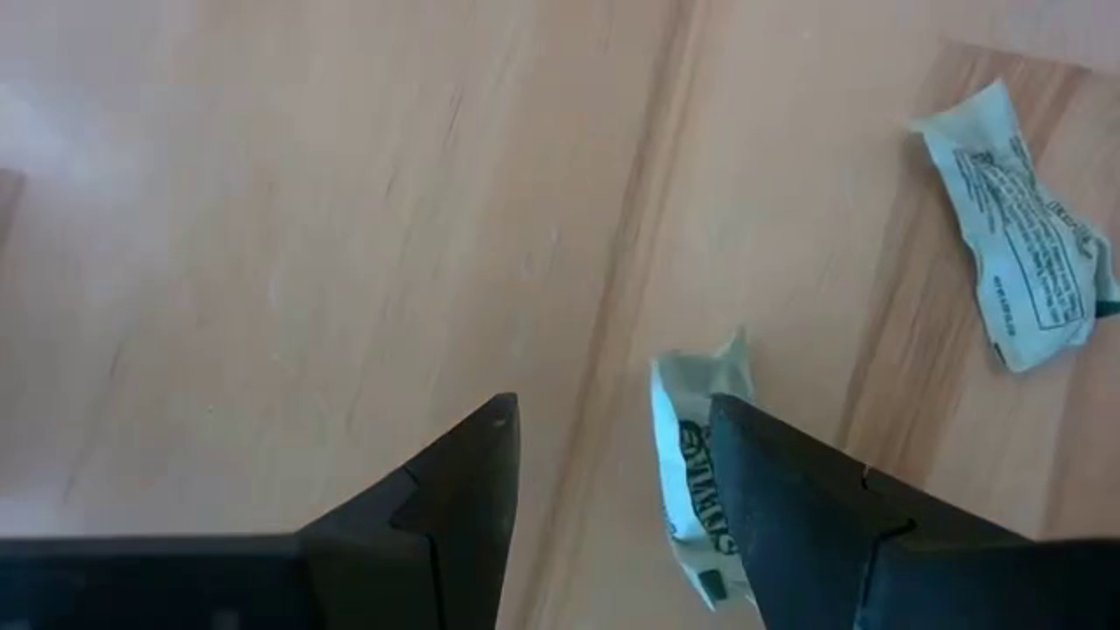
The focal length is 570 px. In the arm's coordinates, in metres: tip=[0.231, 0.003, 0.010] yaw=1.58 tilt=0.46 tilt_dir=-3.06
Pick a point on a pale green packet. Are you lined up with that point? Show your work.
Pale green packet: at (1047, 287)
Where the gripper would land: (614, 415)
Gap right in the picture: about 0.088 m
Gap up in the picture: about 0.026 m
Picture right, in the arm's axes = (cos(yaw), sin(yaw)) = (cos(1.58), sin(1.58)) = (-0.009, 1.000)
Picture up, in the arm's axes = (-sin(yaw), cos(yaw)) = (-1.000, -0.009)
Move = gap right * picture right + gap up * picture up = 0.088 * (-0.009, 1.000) + 0.026 * (-1.000, -0.009) = (-0.027, 0.088) m
New position = tip + move = (0.231, 0.003) + (-0.027, 0.088) = (0.204, 0.091) m
Length of the move = sqrt((-0.027)^2 + 0.088^2) = 0.092 m
Lined up (within 0.02 m)? 0.092 >= 0.02, so no
